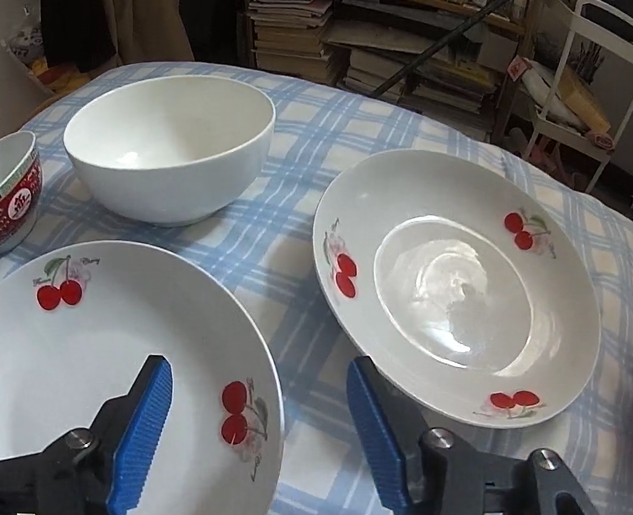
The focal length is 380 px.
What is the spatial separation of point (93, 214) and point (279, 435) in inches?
8.13

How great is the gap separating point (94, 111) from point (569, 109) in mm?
760

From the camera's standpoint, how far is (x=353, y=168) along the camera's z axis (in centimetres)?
23.9

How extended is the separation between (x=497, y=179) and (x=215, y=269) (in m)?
0.21

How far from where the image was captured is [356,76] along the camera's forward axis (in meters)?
0.88

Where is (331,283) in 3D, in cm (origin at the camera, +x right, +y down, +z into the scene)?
(0.8, 1.3, 19.3)

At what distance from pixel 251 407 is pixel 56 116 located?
401 millimetres

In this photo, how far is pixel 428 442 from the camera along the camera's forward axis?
0.07 m

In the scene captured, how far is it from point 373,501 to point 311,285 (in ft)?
0.41

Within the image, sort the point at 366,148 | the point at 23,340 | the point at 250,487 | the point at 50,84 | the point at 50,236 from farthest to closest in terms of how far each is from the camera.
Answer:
the point at 50,84 → the point at 366,148 → the point at 50,236 → the point at 23,340 → the point at 250,487

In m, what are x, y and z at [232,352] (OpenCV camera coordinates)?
(-0.040, 0.046, 0.178)

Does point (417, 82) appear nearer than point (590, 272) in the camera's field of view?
No

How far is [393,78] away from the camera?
2.539 ft

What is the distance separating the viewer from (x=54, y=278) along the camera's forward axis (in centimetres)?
18.6

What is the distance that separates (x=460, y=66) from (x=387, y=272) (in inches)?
30.92

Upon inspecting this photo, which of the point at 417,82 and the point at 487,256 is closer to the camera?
the point at 487,256

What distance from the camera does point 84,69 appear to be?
75.9 cm

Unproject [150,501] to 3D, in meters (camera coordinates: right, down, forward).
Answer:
(-0.074, 0.116, 0.142)

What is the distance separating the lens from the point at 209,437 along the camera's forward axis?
164mm

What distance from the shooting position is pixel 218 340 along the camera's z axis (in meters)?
0.18

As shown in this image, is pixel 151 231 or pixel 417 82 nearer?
pixel 151 231

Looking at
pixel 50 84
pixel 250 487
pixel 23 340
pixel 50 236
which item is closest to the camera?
pixel 250 487

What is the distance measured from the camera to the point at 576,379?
0.17 m
